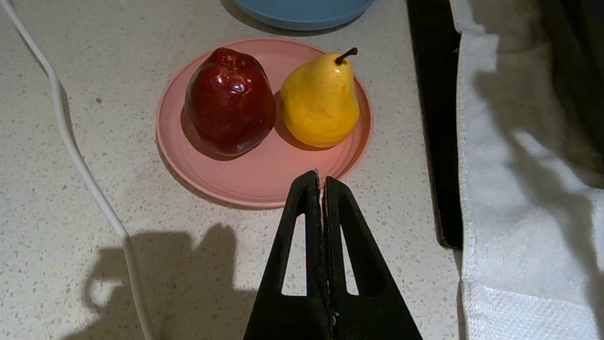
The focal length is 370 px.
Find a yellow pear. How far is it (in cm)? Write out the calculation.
Pixel: (318, 100)
Edge pixels: (318, 57), (321, 147)
Apparent span = sqrt((321 - 318)^2 + (147 - 57)^2) = 90 px
Actual span ≈ 7.5 cm
Depth = focal length * actual span / apparent span = 370 * 7.5 / 90 = 30.8 cm
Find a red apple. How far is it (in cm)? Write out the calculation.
Pixel: (228, 96)
Edge pixels: (207, 59), (255, 146)
Apparent span = sqrt((255 - 207)^2 + (146 - 59)^2) = 99 px
Actual span ≈ 7.6 cm
Depth = focal length * actual span / apparent span = 370 * 7.6 / 99 = 28.4 cm
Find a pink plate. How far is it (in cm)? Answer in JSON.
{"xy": [248, 181], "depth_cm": 32.4}
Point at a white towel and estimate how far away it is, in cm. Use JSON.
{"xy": [552, 272], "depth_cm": 29.2}
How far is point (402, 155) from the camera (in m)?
0.35
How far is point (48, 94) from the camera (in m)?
0.37
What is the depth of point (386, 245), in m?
0.31
